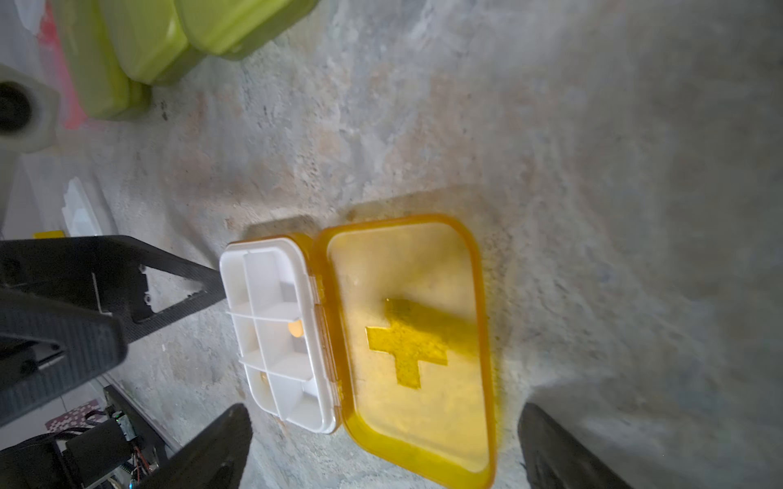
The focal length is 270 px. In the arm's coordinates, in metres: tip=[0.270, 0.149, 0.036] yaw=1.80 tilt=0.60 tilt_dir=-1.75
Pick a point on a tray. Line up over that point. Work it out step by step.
Tray: at (275, 330)
Going straight down, the gripper lands at: (416, 371)
Gap right in the image ≈ -0.079 m
Gap up in the image ≈ 0.000 m
Image right, in the arm's axes = (cos(yaw), sin(yaw)) = (cos(1.80), sin(1.80)) = (-0.227, 0.974)
Image up, in the arm's axes = (-sin(yaw), cos(yaw)) = (-0.974, -0.227)
Move = gap right × image right + gap up × image up = -0.079 × (-0.227, 0.974) + 0.000 × (-0.974, -0.227) = (0.018, -0.077) m
Target = tip + move = (0.270, 0.149) + (0.018, -0.077) = (0.288, 0.072) m
Distance to move = √(0.018² + (-0.077)²) = 0.079 m
Lined up to begin with (within 0.02 m)? 0.079 ≥ 0.02, so no
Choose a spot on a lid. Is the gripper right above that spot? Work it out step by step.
Lid: at (414, 338)
Going straight down, the gripper lands at: (416, 371)
Gap right in the image ≈ -0.001 m
Gap up in the image ≈ 0.015 m
Image right, in the arm's axes = (cos(yaw), sin(yaw)) = (cos(1.80), sin(1.80)) = (-0.227, 0.974)
Image up, in the arm's axes = (-sin(yaw), cos(yaw)) = (-0.974, -0.227)
Move = gap right × image right + gap up × image up = -0.001 × (-0.227, 0.974) + 0.015 × (-0.974, -0.227) = (-0.014, -0.004) m
Target = tip + move = (0.270, 0.149) + (-0.014, -0.004) = (0.256, 0.145) m
Distance to move = √((-0.014)² + (-0.004)²) = 0.015 m
Lined up (within 0.02 m)? 0.015 < 0.02, so yes
